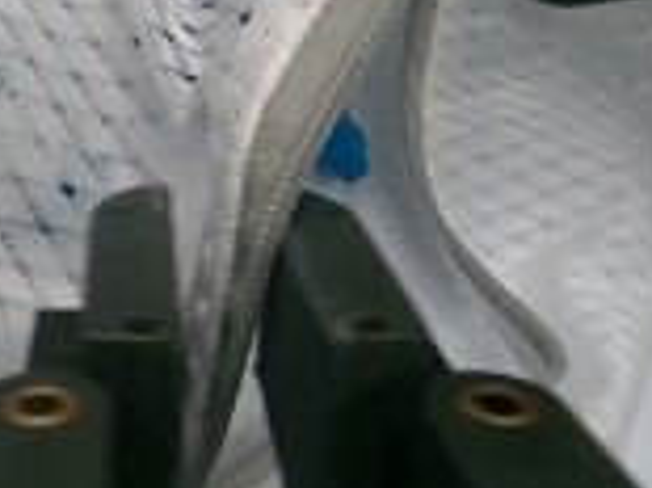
- depth from camera for the spot at (267, 94)
Use inches. Roughly is fine. Say it as you would aloud.
- Four inches.
- I need to know which is nearer the camera, the spot at (544, 103) or the spot at (98, 414).
- The spot at (98, 414).
- How much distance separates the camera from the spot at (279, 187) (inches)? Roughly is fine. Say it as you would aloud.
- Four inches.
- How far into the scene is the spot at (355, 313), counting from the camera (inches)? Roughly is fine. Say it as you would aloud.
- Three inches.
